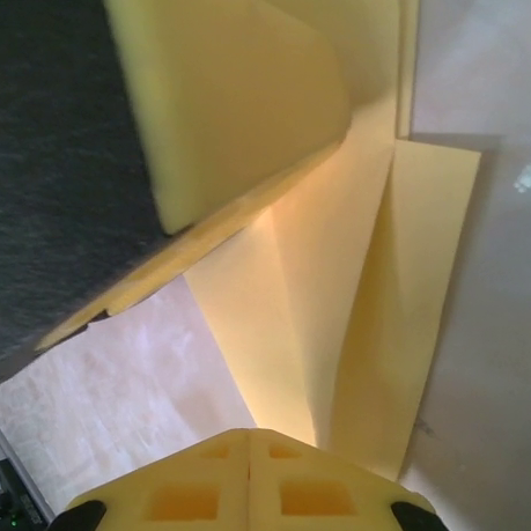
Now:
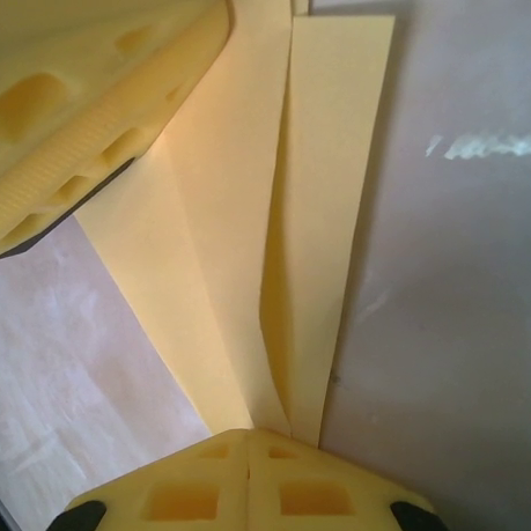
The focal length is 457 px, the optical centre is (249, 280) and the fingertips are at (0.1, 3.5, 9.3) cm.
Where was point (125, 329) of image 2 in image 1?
[217, 368]
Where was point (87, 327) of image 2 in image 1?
[177, 364]
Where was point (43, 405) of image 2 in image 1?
[118, 428]
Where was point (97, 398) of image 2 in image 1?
[179, 427]
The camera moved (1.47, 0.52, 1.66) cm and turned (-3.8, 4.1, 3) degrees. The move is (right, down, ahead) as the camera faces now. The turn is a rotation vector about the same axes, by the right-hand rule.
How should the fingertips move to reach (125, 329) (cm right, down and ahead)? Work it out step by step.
In image 1: (217, 368)
Lens distortion: small
Corrected for the turn = (217, 368) rotated by (3.8, -4.1, -3) degrees = (188, 340)
Shift in x = 188 − 125 = 63 px
Pixels from centre = 188 − 249 = -61 px
Depth = (focal length × move right − pixels from centre × move ahead) / shift = (457 × 1.47 − (-61) × 1.66) / 63 = (671.79 − (-101.26)) / 63 = 773.05 / 63 = 12.3 cm
Right of the camera = (x − centre x) × depth / focal length = (125 − 249) × 12.3 / 457 = -3.3 cm
Down from the camera = (y − centre y) × depth / focal length = (329 − 280) × 12.3 / 457 = 1.3 cm
From the fingertips = (right, down, depth) − fingertips = (-3.3, 1.3, 12.3) − (0.1, 3.5, 9.3) = (-3.4, -2.2, 3.0) cm
Would the fingertips close on that exact spot? no
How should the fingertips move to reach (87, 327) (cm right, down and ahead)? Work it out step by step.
In image 1: (177, 364)
Lens distortion: small
Corrected for the turn = (177, 364) rotated by (3.8, -4.1, -3) degrees = (148, 338)
Shift in x = 148 − 87 = 61 px
Pixels from centre = 148 − 249 = -101 px
Depth = (focal length × move right − pixels from centre × move ahead) / shift = (457 × 1.47 − (-101) × 1.66) / 61 = (671.79 − (-167.66)) / 61 = 839.45 / 61 = 13.8 cm
Right of the camera = (x − centre x) × depth / focal length = (87 − 249) × 13.8 / 457 = -4.9 cm
Down from the camera = (y − centre y) × depth / focal length = (327 − 280) × 13.8 / 457 = 1.4 cm
From the fingertips = (right, down, depth) − fingertips = (-4.9, 1.4, 13.8) − (0.1, 3.5, 9.3) = (-5.0, -2.1, 4.5) cm
Would the fingertips close on that exact spot? no
